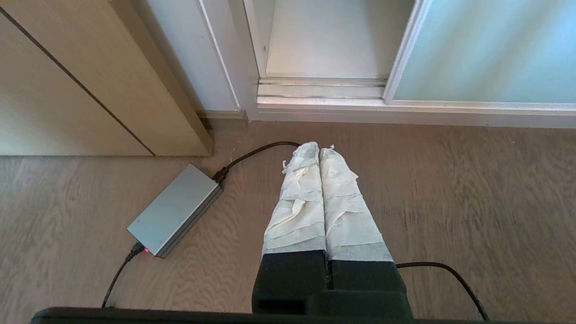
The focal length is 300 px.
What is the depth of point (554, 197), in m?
0.723
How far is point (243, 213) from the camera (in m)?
0.734
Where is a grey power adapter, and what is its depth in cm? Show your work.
Pixel: (175, 209)
Endpoints: (143, 246), (206, 175)
Span in the image = sqrt((206 - 143)**2 + (246 - 175)**2) = 95 px
True span ~ 21.1 cm
Depth = focal length * true span / span in the image = 300 * 21.1 / 95 = 66.6 cm
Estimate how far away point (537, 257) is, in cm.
66.7
